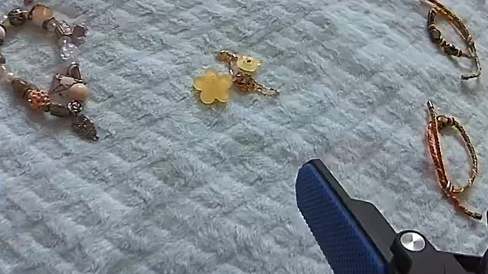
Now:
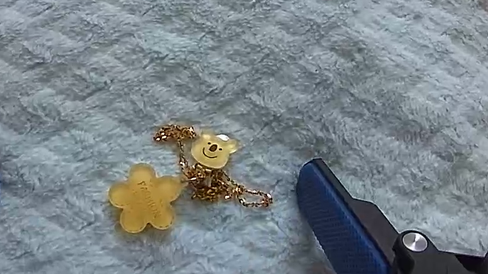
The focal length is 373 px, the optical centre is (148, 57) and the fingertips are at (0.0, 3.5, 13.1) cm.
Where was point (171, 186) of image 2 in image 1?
[226, 80]
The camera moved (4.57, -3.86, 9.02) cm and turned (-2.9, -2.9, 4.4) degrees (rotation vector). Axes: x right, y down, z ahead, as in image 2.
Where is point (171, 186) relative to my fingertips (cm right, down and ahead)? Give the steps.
Same point in image 1: (226, 80)
Lens distortion: small
With the camera's turn undone = (226, 80) rotated by (2.9, 2.9, -4.4) degrees = (247, 54)
Parallax in y = 54 − 186 = -132 px
Pixels from centre = 54 − 57 = -3 px
Depth = (focal length × move down − pixels from centre × move ahead) / parallax = (373 × (-3.86) − (-3) × 9.02) / (-132) = (-1439.78 − (-27.06)) / (-132) = -1412.72 / (-132) = 10.7 cm
Right of the camera ≈ 0.7 cm
Down from the camera ≈ 3.9 cm
Offset = (right, down, depth) − fingertips = (0.7, 3.9, 10.7) − (0.0, 3.5, 13.1) = (0.7, 0.4, -2.4) cm
Between the fingers? yes
